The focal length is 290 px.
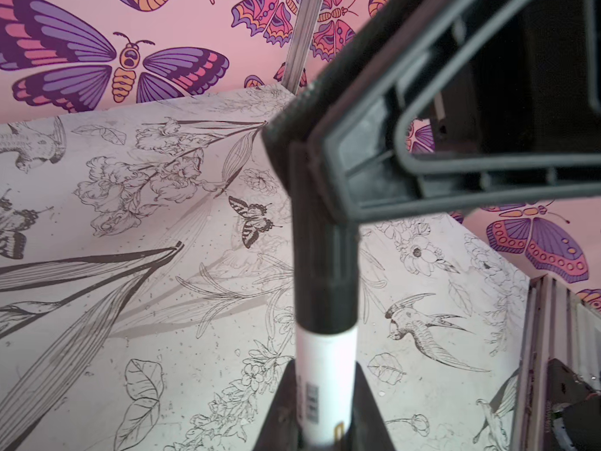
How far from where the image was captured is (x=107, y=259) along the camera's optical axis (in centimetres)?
33.2

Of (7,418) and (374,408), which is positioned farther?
(7,418)

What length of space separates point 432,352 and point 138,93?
0.603m

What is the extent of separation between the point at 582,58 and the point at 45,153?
20.36 inches

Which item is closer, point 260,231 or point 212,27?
point 260,231

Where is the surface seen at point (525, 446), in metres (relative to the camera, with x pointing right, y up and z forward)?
(0.265, -0.242, 0.332)

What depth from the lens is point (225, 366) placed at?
0.299 m

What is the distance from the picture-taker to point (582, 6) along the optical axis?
51mm

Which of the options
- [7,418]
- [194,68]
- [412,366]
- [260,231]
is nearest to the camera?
[7,418]

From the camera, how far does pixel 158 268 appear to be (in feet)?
1.123

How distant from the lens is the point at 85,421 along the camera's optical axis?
0.813ft

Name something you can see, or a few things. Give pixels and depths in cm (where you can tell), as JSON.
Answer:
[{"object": "white pen", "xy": [328, 354], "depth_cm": 6.0}, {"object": "black cap", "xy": [323, 282]}]

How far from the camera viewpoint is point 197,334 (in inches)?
12.21

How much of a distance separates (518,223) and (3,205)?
796 millimetres

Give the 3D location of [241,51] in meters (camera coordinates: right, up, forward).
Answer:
(-0.123, 0.347, 0.614)

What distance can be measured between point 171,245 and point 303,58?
0.569m

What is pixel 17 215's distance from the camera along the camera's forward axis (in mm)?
335

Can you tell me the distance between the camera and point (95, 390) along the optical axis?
0.261 metres
